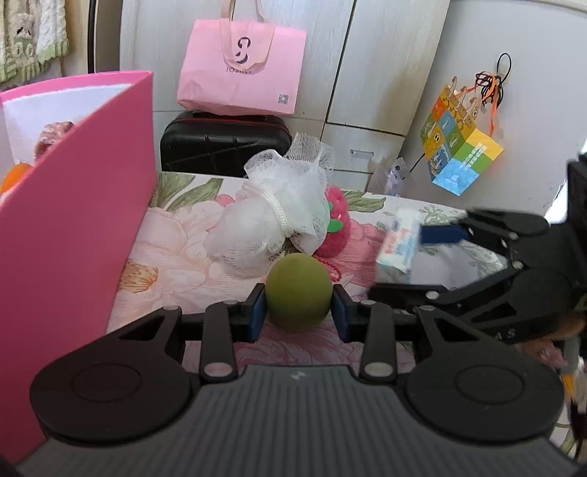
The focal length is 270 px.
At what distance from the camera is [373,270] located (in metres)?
0.217

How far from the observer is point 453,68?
0.705 metres

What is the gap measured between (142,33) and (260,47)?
1.251ft

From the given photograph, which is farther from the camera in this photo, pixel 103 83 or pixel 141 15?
pixel 141 15

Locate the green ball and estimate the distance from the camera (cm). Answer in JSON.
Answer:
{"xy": [298, 295], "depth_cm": 12.8}

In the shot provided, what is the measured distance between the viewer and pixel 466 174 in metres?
0.600

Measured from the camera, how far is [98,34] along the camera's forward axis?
1.960 ft

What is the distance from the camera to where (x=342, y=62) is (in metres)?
0.759

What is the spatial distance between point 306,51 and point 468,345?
2.867 feet

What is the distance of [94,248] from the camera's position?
0.119 metres

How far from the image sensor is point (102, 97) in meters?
0.168

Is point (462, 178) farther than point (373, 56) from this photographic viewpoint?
No

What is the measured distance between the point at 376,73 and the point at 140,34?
0.773 m

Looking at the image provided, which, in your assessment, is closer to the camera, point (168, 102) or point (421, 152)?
point (168, 102)

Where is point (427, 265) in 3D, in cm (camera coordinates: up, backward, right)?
(-3.6, -23.3, 12.3)

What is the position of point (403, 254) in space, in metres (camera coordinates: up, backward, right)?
(-0.018, -0.170, 0.070)

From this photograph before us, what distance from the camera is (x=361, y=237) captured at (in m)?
0.245

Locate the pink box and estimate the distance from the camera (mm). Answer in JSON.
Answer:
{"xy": [76, 220], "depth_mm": 99}

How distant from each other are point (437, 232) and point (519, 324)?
0.128 meters
